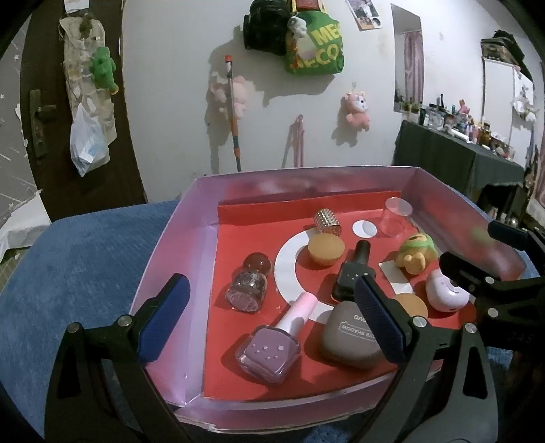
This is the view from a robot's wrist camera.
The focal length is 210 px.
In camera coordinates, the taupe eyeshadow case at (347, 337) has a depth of 11.8 cm.
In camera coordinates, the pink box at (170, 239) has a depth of 15.2 cm.
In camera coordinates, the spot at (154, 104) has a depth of 98.3 cm.
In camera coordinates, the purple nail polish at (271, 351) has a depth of 11.3 cm.
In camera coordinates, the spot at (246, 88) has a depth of 101.6 cm.
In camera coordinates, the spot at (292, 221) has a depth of 26.1 cm.
